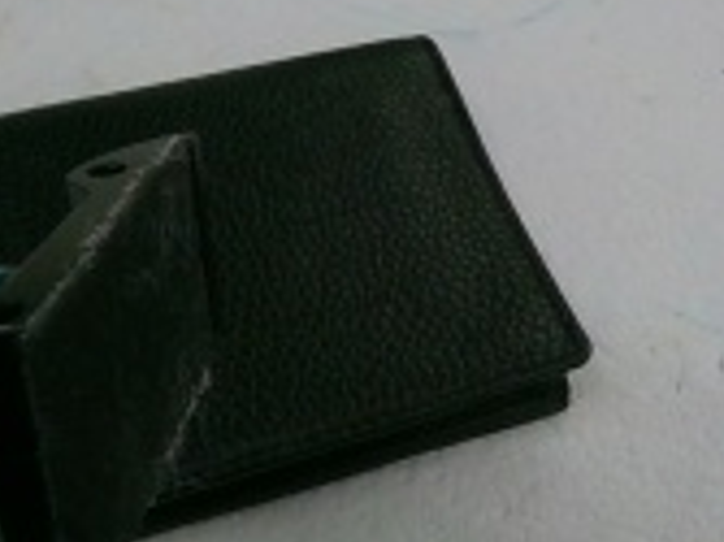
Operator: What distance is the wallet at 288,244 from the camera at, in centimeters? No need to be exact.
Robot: 18 centimeters
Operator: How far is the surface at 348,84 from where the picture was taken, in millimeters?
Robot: 205 millimeters
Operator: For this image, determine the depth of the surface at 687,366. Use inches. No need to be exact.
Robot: 7 inches
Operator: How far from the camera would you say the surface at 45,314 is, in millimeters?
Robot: 76 millimeters
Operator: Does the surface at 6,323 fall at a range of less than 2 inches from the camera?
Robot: No
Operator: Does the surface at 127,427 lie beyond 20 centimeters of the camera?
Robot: No
